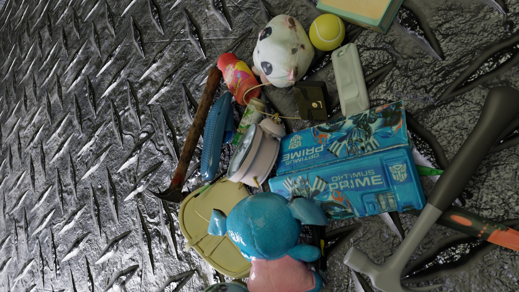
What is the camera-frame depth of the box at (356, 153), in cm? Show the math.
Edge pixels: (269, 186), (412, 154)
True size across the line of sight: about 23.6 cm
Size in the image = sqrt((412 - 269)^2 + (186 - 154)^2) = 147 px
Focal length: about 370 px
Depth = focal length * true size / size in the image = 370 * 23.6 / 147 = 59.4 cm
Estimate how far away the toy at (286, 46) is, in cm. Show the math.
Edge pixels: (283, 14), (283, 87)
True size across the line of sight: about 14.6 cm
Size in the image = 87 - 14 = 73 px
Depth = focal length * true size / size in the image = 370 * 14.6 / 73 = 74.0 cm
